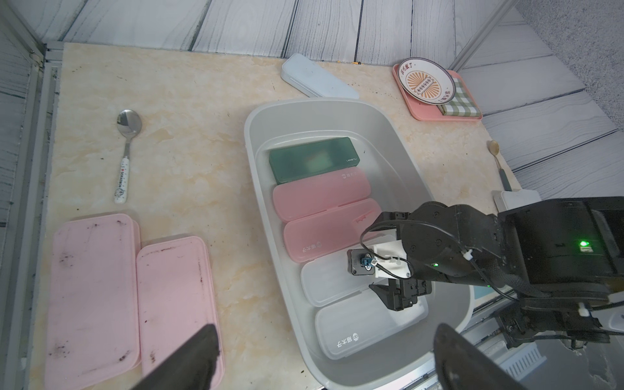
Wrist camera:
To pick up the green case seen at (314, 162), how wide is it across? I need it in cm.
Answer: About 7.2cm.
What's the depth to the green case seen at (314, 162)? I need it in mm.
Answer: About 452mm.
